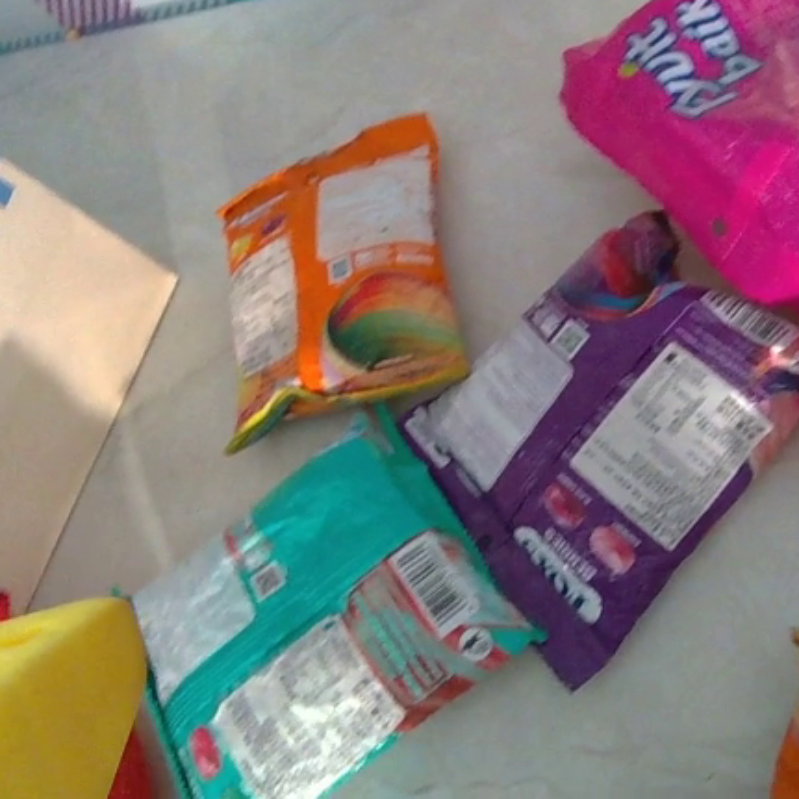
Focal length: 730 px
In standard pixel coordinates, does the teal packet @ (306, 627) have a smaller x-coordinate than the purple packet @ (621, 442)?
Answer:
yes
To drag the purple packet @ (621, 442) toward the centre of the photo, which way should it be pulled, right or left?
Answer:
left
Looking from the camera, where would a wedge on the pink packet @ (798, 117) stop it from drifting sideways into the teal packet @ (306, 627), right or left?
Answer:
left
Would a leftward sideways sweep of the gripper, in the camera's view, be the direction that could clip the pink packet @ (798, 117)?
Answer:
no
